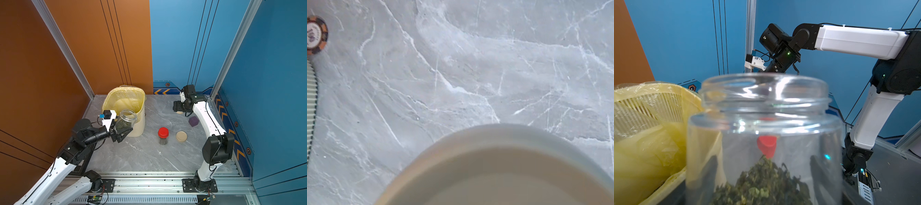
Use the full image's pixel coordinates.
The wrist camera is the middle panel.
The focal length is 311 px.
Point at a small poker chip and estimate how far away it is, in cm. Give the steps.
Pixel: (313, 35)
Edges: (307, 17), (316, 54)
Size in the image = √((316 − 307)² + (54 − 17)²) = 38 px
Actual size ≈ 4.1 cm
Depth = focal length × actual size ÷ size in the image = 311 × 4.1 ÷ 38 = 33.6 cm
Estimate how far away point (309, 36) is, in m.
0.353
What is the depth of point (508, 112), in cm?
30.3
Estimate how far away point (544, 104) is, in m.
0.296
